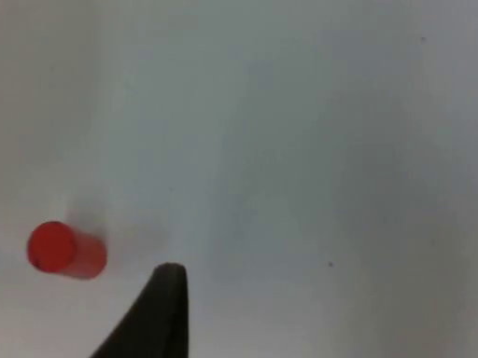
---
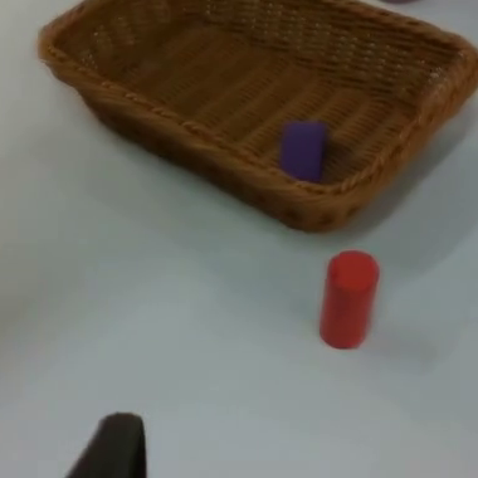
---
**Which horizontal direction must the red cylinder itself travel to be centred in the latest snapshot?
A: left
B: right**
A

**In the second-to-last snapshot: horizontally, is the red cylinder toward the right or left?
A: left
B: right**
A

